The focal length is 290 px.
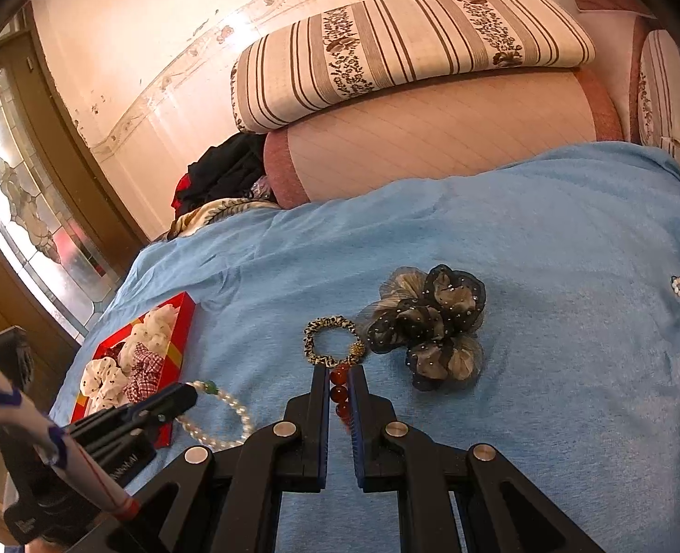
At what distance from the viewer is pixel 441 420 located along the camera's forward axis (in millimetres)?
170

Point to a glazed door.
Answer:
[28,211]

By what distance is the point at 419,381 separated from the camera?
17.8cm

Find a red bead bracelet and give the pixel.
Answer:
(340, 394)

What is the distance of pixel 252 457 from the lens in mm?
61

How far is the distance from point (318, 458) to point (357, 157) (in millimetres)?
523

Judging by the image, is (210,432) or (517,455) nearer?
(517,455)

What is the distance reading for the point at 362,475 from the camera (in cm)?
6.2

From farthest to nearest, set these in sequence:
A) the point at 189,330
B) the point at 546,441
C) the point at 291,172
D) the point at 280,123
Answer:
the point at 291,172
the point at 280,123
the point at 189,330
the point at 546,441

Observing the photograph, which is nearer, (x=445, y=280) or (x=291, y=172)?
(x=445, y=280)

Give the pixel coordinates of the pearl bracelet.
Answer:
[221, 419]

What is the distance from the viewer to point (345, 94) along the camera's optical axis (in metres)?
0.432

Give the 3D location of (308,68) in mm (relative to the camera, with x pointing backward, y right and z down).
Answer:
(-418, -54, -383)

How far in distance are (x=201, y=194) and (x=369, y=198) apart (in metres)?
0.541

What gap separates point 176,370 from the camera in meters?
0.302

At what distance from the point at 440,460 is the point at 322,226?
41.4 cm

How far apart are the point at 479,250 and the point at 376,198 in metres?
0.237

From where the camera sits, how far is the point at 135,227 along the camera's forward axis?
3.455ft

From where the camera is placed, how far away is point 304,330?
0.936 feet

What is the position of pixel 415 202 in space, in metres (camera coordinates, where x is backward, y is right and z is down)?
(-0.397, 0.110, -0.109)
